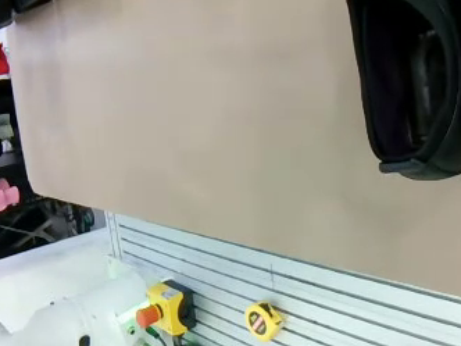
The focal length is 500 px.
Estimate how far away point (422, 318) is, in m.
0.569
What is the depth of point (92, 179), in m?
0.794
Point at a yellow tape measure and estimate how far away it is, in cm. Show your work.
Position in the image: (261, 317)
Endpoints: (249, 307), (277, 334)
Span in the image = √((277 - 249)² + (334 - 307)²) = 39 px
Real span ≈ 6.1 cm
Depth = focal length × real span / span in the image = 500 × 6.1 / 39 = 78.2 cm
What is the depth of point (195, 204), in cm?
60.4
